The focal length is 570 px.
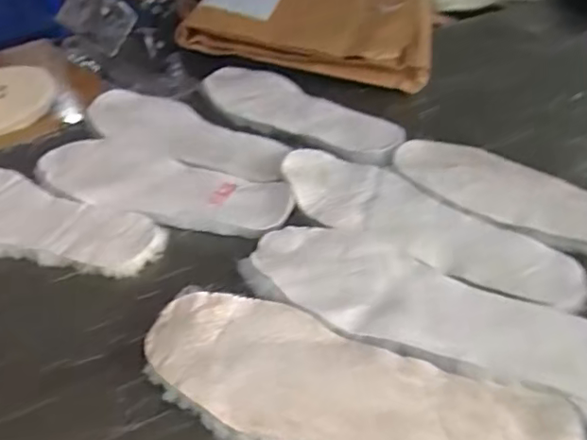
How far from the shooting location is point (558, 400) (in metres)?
0.321

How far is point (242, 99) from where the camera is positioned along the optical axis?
64.3cm

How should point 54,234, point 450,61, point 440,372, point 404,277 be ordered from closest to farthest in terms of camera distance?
point 440,372, point 404,277, point 54,234, point 450,61

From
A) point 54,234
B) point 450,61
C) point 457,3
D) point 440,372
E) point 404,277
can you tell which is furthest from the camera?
point 457,3

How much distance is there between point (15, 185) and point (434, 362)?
39.6 cm

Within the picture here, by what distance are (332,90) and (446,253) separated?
0.312 metres

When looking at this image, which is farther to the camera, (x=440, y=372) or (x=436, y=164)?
(x=436, y=164)

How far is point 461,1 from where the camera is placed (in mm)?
893

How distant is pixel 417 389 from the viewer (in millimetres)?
331

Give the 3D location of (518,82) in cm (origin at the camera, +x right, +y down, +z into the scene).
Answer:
(25.3, -15.5, 64.5)

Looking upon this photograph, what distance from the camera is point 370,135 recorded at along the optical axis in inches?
21.96

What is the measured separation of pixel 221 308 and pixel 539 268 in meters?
0.223

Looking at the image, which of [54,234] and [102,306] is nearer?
[102,306]

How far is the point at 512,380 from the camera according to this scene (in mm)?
335

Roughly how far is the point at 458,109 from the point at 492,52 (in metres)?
0.142

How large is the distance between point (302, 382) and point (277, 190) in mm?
200

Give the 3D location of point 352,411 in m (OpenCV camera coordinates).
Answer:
(0.033, 0.107, 0.322)

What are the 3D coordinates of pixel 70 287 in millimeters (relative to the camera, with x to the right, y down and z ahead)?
(-172, 52, 443)

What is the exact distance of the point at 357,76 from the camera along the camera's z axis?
0.664 m

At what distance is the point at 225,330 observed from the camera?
0.376 meters

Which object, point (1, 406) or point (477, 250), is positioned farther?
point (477, 250)

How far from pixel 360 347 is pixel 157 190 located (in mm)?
246

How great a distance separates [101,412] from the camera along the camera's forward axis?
1.153 feet
